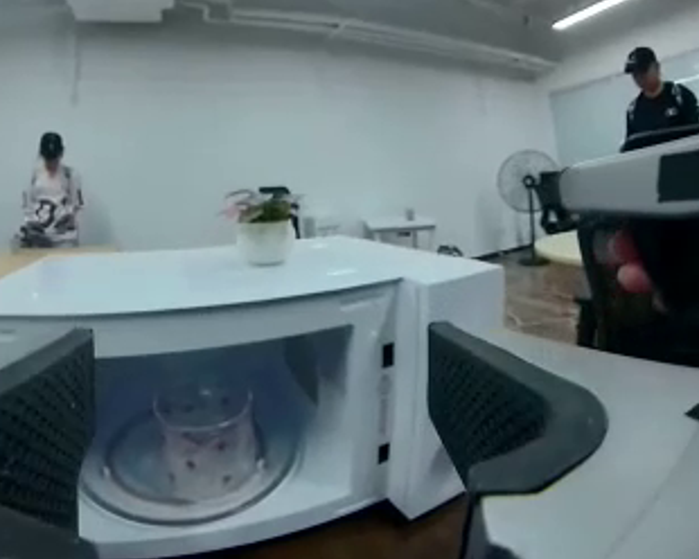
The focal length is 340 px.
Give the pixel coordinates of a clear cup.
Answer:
(208, 438)

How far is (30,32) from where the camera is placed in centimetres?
180.0

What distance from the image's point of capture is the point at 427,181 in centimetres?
424.7

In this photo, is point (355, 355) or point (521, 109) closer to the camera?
point (355, 355)

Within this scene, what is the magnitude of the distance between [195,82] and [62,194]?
1764 mm

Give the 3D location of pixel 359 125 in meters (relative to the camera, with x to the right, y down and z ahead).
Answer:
(0.174, -1.734, 3.676)

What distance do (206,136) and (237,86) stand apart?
0.645 m

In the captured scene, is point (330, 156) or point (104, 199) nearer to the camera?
point (104, 199)

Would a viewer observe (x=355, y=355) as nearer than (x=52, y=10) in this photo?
Yes

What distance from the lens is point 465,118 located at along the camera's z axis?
4381 millimetres

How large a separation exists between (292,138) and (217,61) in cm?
116.0

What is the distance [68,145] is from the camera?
233.7 cm

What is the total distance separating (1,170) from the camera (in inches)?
81.70

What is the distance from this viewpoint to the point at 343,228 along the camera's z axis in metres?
3.843

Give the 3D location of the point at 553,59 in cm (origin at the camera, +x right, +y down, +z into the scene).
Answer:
(360.9, -326.5, 470.0)

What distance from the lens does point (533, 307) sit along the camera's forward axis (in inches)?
126.54

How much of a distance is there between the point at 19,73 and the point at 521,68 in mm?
7019

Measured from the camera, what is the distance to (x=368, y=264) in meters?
0.370
